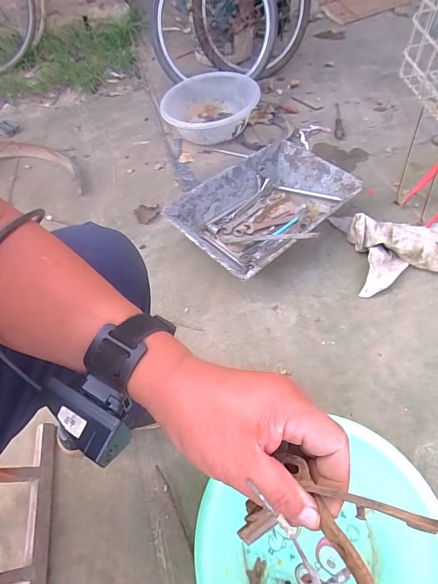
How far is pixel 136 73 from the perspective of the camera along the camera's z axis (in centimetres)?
160.1

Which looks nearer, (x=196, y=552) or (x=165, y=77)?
(x=196, y=552)

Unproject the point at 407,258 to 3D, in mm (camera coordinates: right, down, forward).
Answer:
(457, -82, 828)

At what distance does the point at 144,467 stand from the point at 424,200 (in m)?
0.943

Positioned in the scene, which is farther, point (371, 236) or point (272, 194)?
point (272, 194)

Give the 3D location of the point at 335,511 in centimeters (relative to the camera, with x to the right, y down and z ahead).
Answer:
(6.9, 13.0, 20.2)

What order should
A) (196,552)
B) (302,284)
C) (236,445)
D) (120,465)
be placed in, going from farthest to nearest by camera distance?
(302,284)
(120,465)
(196,552)
(236,445)

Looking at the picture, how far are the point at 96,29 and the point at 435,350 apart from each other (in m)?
1.960

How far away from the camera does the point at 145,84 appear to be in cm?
152.2

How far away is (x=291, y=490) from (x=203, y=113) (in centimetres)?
132.8

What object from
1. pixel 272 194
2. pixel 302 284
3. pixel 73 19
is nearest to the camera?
pixel 302 284

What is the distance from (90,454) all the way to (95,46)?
2.019m

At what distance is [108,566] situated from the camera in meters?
0.571

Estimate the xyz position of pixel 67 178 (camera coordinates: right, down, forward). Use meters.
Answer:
(-0.512, -0.384, 1.156)

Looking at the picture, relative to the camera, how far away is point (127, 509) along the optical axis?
2.032ft

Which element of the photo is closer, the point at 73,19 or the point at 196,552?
the point at 196,552

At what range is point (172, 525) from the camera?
0.599m

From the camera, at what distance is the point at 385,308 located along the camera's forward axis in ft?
2.599

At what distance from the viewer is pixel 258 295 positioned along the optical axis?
856 millimetres

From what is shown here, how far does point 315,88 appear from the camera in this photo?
3.953ft

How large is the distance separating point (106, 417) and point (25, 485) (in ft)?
1.916

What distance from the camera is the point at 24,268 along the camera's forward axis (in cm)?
26.3

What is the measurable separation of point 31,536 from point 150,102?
1476 mm
